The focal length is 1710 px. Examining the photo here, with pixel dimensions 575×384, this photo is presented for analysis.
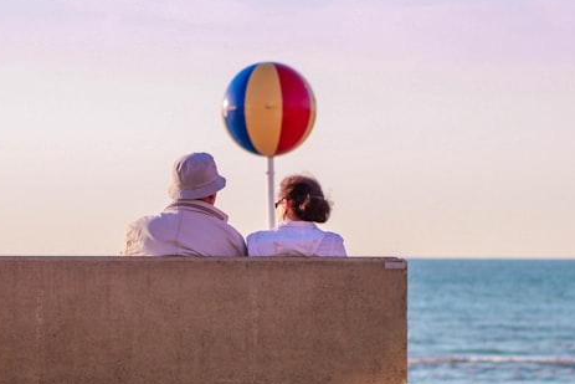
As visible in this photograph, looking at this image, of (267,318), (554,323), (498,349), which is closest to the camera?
(267,318)

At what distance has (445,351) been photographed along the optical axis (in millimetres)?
63913

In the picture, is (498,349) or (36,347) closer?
(36,347)

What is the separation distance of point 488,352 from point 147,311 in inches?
2128

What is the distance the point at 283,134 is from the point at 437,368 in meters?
39.8

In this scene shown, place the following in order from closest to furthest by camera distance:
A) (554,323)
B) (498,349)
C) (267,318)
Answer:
(267,318) → (498,349) → (554,323)

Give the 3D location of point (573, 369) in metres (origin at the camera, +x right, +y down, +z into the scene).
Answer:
(8.84, 5.50, 52.77)

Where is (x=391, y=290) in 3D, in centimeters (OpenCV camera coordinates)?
(61, 58, 1000)

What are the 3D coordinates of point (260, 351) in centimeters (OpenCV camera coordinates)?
(-16, 93, 999)

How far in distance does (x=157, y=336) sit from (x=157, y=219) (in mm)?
715

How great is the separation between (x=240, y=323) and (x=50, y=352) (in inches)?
44.7

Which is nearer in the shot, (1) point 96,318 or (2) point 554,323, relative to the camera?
(1) point 96,318

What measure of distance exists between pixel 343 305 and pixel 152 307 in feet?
3.69

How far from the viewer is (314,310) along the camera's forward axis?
9970 millimetres

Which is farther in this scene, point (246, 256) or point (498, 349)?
point (498, 349)

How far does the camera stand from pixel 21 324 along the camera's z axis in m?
9.99

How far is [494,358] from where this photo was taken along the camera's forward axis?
58.6m

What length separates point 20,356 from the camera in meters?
10.0

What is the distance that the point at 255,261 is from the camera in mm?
9983

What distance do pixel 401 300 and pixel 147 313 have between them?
1.50m

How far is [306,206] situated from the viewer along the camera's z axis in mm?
10418

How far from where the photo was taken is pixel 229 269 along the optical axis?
9.99 metres

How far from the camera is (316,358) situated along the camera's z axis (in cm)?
998
